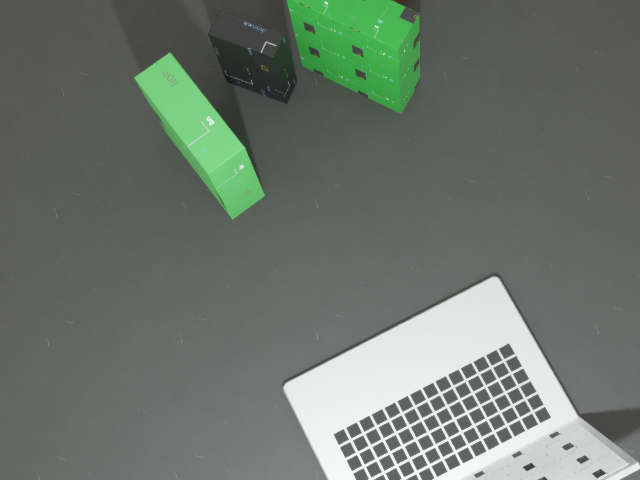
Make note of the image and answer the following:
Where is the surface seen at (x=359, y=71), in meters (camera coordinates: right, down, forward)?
(0.054, -0.232, 1.585)

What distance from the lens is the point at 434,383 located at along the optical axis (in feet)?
5.008

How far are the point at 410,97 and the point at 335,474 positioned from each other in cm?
54.4

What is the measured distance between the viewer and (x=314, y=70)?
167.5 cm

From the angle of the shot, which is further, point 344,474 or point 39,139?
point 39,139

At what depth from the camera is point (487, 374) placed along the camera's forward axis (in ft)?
4.996

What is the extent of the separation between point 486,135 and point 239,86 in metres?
0.365

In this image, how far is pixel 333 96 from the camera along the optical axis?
166.7cm

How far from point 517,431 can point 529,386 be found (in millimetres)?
61

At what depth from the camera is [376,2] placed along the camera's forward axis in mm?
1470

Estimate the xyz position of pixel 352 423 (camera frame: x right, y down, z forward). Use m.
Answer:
(0.043, 0.242, 1.521)

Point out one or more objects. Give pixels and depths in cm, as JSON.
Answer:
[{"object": "laptop", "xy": [450, 403], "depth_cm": 151.6}]

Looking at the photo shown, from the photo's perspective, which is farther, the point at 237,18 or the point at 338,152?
the point at 338,152

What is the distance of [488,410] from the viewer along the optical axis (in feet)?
4.952

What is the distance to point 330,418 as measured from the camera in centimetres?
152.5

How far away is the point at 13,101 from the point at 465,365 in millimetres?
768

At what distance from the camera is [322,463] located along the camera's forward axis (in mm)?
1510
